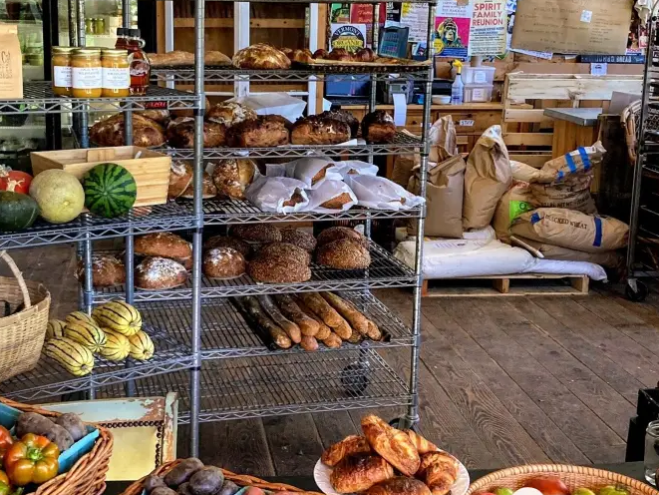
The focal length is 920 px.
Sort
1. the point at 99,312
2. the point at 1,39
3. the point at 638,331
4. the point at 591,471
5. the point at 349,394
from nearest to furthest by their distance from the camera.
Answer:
the point at 591,471, the point at 1,39, the point at 99,312, the point at 349,394, the point at 638,331

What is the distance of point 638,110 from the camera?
6.21 m

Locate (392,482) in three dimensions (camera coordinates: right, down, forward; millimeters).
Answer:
(126, 474, 1873)

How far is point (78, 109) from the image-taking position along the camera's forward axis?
268cm

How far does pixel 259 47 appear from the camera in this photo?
3.65 metres

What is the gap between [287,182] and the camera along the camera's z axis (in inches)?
143

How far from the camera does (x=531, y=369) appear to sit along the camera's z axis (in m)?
4.62

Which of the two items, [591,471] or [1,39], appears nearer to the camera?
[591,471]

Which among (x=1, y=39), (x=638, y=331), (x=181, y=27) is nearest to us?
(x=1, y=39)

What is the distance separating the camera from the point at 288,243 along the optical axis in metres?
3.80

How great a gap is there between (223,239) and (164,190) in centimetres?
79

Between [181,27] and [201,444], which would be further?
[181,27]

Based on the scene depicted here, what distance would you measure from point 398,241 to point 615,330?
1.47 m

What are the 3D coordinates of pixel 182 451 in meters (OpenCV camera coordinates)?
(-0.58, 0.81, 3.64)

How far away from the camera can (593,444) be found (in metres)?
3.79

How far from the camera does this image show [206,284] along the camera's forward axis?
3.51 m

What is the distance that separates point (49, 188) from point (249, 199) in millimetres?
1054

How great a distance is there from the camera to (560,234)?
5.79m

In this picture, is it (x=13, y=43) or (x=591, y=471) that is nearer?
(x=591, y=471)

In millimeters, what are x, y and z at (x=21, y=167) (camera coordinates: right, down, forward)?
(-2676, -698, 7919)

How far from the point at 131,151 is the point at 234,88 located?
394 centimetres

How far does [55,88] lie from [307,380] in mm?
1950

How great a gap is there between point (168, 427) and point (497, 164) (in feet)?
11.3
